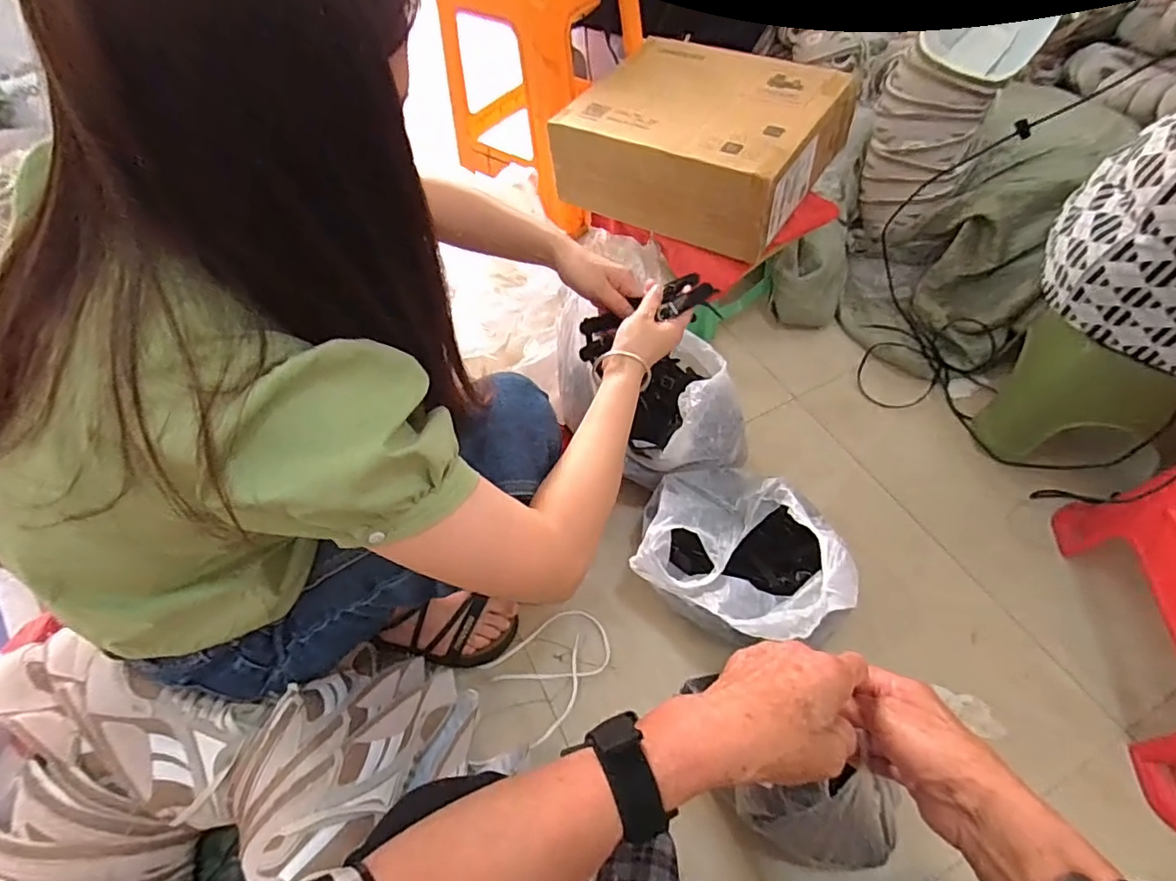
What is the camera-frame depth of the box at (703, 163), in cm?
92.8
